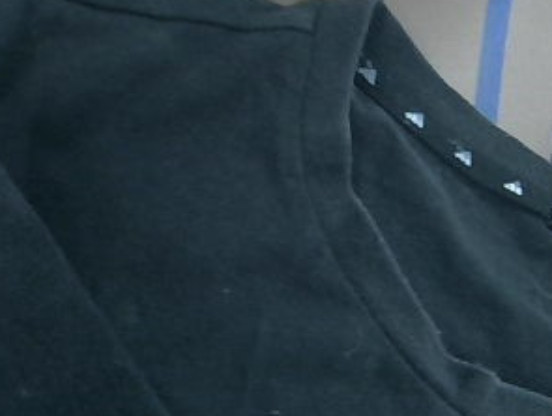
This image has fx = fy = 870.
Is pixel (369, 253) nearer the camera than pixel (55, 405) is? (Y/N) N
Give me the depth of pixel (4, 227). 198 millimeters
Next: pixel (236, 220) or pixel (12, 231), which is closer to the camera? pixel (12, 231)
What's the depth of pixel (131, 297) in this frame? 219 millimeters
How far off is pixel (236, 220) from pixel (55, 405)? 73 millimeters
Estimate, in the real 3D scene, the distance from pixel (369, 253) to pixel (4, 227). 106 millimeters
